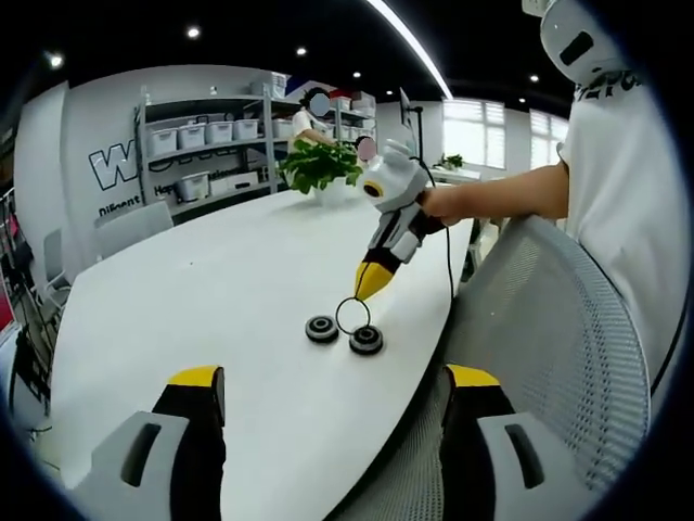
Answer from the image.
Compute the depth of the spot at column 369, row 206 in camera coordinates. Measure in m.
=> about 0.95 meters
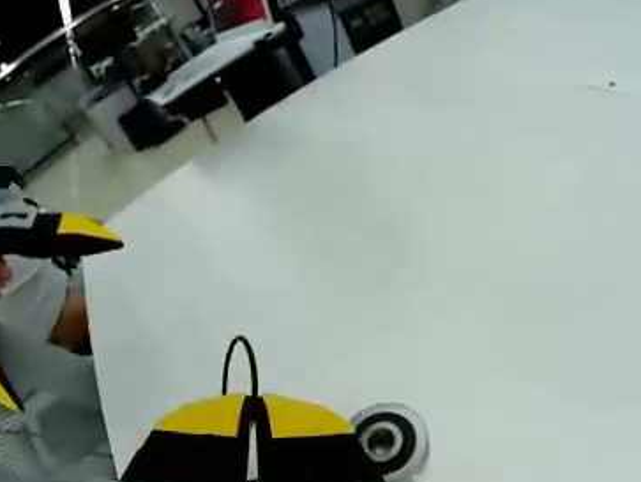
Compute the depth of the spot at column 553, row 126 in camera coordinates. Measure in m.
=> about 0.30 meters
